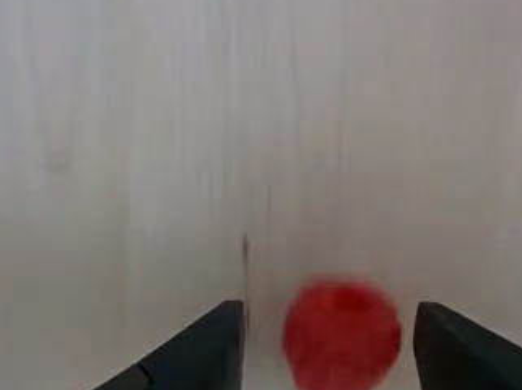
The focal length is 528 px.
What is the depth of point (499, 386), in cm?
7.2
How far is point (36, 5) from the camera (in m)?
0.128
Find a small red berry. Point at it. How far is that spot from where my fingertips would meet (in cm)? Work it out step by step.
Where the fingertips would meet: pixel (326, 328), depth ≈ 11.0 cm
Small red berry: pixel (342, 340), depth ≈ 11.8 cm
Forward = object depth − fingertip depth = 11.8 − 11.0 = 0.8 cm
Right of the fingertips ≈ 0.4 cm
Down from the fingertips ≈ 0.4 cm
Distance = √(forward² + right² + down²) = √(0.8² + 0.4² + 0.4²) = 1.0 cm
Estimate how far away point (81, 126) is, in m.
0.129
